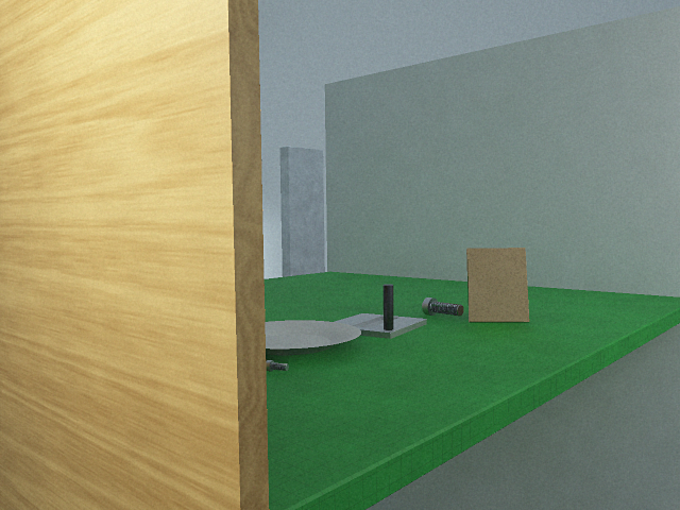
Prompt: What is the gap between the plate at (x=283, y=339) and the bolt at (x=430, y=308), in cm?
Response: 21.0

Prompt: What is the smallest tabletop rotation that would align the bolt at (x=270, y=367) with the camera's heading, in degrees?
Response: 66

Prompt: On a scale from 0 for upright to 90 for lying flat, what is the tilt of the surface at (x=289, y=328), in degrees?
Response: 72

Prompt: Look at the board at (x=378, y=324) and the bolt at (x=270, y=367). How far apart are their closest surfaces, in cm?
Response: 21.7

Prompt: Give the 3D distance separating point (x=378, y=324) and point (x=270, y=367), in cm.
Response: 30.6

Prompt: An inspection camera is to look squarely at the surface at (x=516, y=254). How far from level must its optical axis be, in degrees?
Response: 17

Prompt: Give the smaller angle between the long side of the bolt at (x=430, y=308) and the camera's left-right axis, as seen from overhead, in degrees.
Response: 47

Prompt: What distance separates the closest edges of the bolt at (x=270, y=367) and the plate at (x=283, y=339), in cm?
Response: 3.2

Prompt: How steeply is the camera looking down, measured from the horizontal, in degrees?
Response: 4

